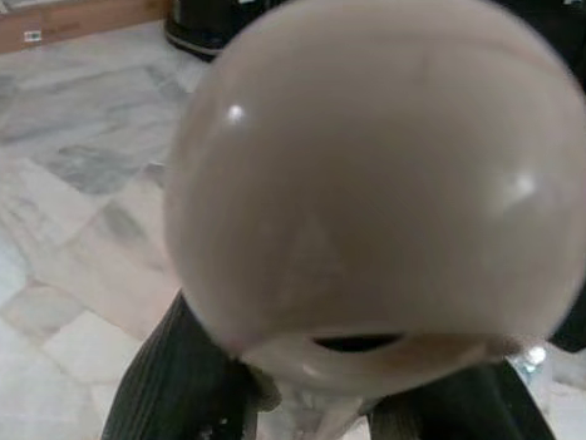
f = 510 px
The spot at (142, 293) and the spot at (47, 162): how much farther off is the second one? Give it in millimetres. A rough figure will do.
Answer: It's 222 mm farther away.
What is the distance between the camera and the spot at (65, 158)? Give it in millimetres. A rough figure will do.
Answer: Close to 1147 mm.
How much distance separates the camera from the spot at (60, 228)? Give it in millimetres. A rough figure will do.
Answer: Depth: 994 mm.
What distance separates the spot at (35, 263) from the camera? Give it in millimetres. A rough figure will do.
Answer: 925 mm.
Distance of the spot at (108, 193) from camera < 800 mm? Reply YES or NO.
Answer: NO.
